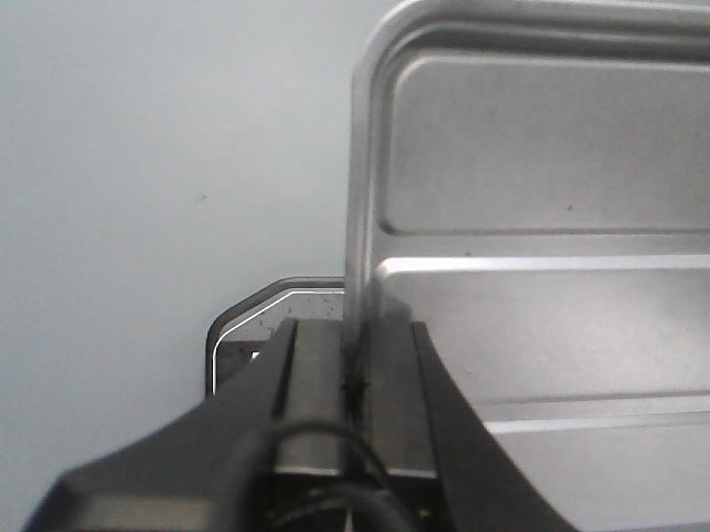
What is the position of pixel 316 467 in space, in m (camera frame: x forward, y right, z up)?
(0.077, -0.004, -0.032)

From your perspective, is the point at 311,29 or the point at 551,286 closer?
the point at 551,286

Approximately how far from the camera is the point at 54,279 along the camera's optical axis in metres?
0.877

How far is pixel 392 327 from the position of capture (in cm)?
11.5

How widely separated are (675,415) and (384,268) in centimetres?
9.6

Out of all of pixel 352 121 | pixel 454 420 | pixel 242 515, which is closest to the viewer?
pixel 242 515

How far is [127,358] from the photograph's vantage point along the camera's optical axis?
89.4cm

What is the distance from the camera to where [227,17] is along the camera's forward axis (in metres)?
0.860

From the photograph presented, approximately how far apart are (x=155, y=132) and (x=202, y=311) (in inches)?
12.15

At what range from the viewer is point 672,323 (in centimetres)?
14.1

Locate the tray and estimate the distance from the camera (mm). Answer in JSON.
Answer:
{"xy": [533, 166], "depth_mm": 122}

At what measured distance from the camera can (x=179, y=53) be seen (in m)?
1.074

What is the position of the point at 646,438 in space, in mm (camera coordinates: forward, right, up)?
(152, 84, -54)

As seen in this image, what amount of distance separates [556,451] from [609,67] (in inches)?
4.02

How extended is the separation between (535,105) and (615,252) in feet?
0.130

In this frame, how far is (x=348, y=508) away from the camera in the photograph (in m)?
0.076

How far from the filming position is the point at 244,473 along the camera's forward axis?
0.066 meters

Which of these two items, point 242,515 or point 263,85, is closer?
point 242,515
